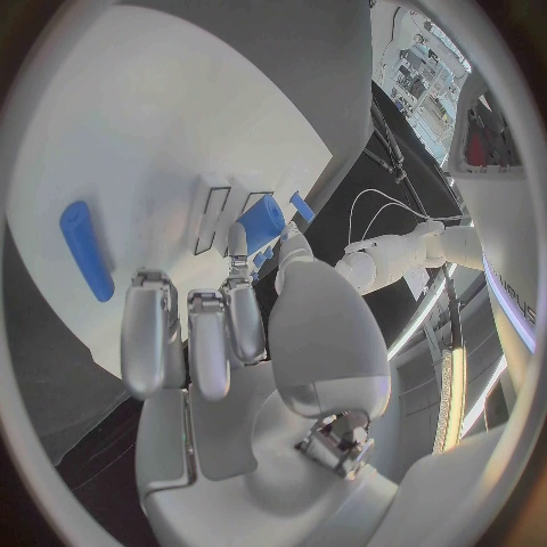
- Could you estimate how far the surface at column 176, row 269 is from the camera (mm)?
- ~128 millimeters.
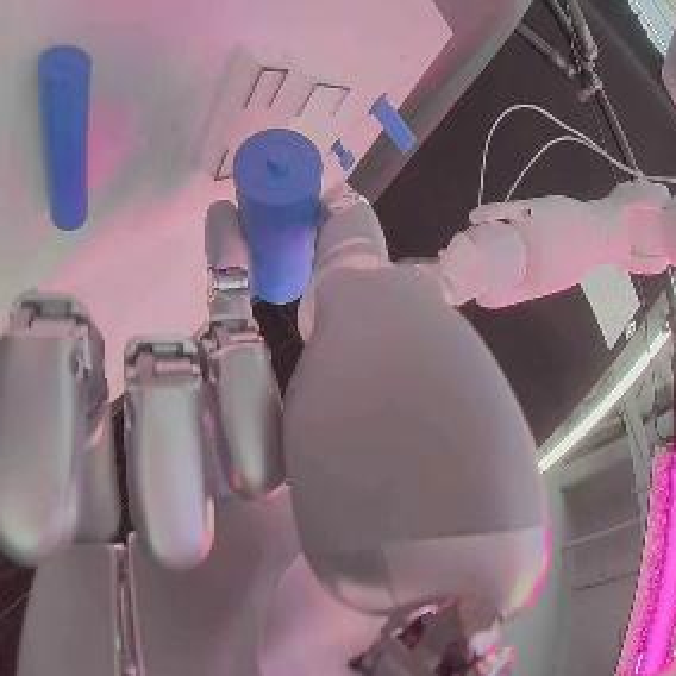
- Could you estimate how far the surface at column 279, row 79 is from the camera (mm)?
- ~119 millimeters.
